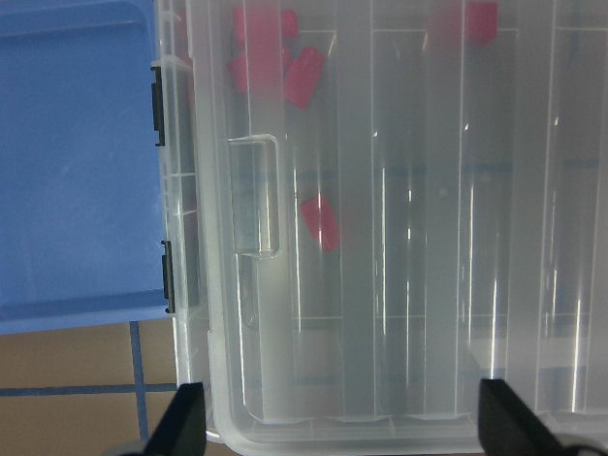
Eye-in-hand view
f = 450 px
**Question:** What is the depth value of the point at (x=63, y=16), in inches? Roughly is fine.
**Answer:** 17

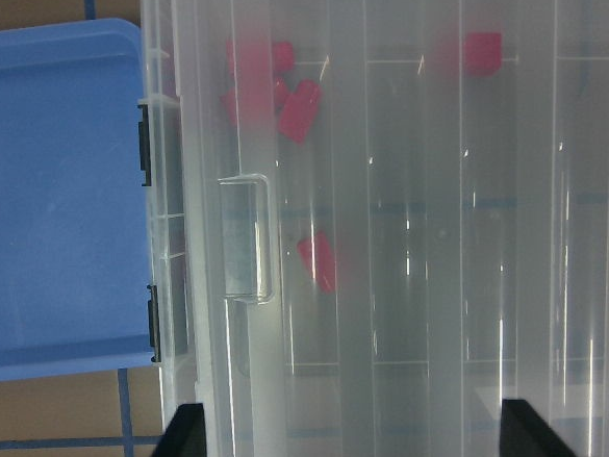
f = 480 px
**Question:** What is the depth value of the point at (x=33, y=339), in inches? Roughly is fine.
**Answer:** 20

